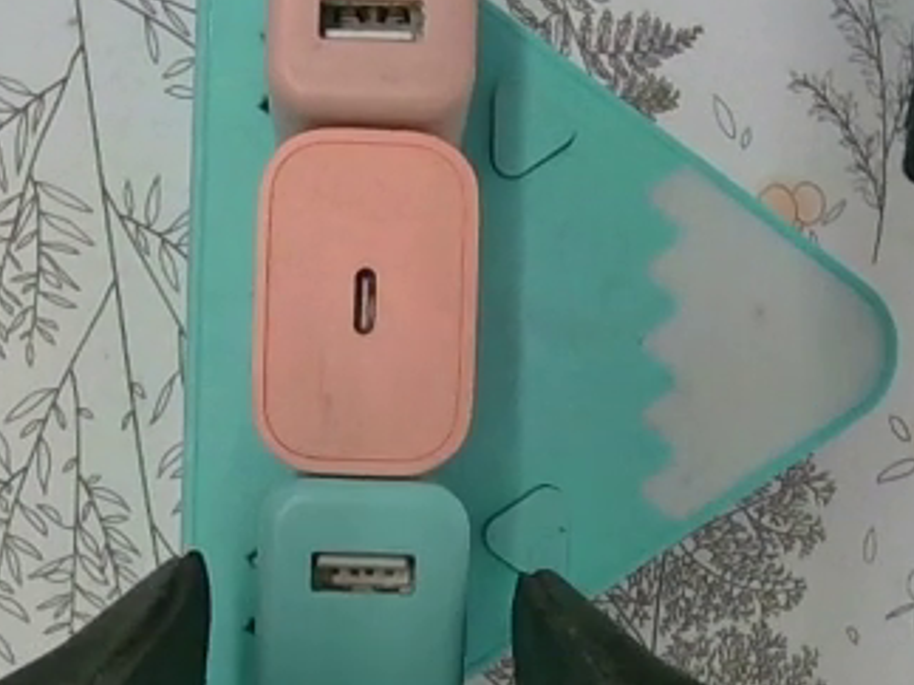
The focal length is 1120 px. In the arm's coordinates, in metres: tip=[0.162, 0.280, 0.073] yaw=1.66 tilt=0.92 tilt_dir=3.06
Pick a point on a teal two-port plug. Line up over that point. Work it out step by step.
Teal two-port plug: at (360, 638)
Going straight down, the gripper lands at: (357, 591)
Offset right in the picture ≈ -0.002 m
Offset up in the picture ≈ -0.005 m
Picture right, in the arm's axes = (cos(yaw), sin(yaw)) = (cos(1.66), sin(1.66)) = (-0.089, 0.996)
Picture up, in the arm's axes = (-sin(yaw), cos(yaw)) = (-0.996, -0.089)
Move = offset right * picture right + offset up * picture up = -0.002 * (-0.089, 0.996) + (-0.005) * (-0.996, -0.089) = (0.005, -0.002) m
Target = tip + move = (0.162, 0.280) + (0.005, -0.002) = (0.167, 0.278) m
Length of the move = sqrt(0.005^2 + (-0.002)^2) = 0.005 m
Lined up to begin with (within 0.02 m)? 0.005 < 0.02, so yes
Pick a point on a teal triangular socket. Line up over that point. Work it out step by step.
Teal triangular socket: at (734, 341)
Going straight down, the gripper lands at: (357, 591)
Offset right in the picture ≈ 0.068 m
Offset up in the picture ≈ 0.038 m
Picture right, in the arm's axes = (cos(yaw), sin(yaw)) = (cos(1.66), sin(1.66)) = (-0.089, 0.996)
Picture up, in the arm's axes = (-sin(yaw), cos(yaw)) = (-0.996, -0.089)
Move = offset right * picture right + offset up * picture up = 0.068 * (-0.089, 0.996) + 0.038 * (-0.996, -0.089) = (-0.044, 0.064) m
Target = tip + move = (0.162, 0.280) + (-0.044, 0.064) = (0.118, 0.344) m
Length of the move = sqrt((-0.044)^2 + 0.064^2) = 0.078 m
Lined up to begin with (within 0.02 m)? 0.078 >= 0.02, so no
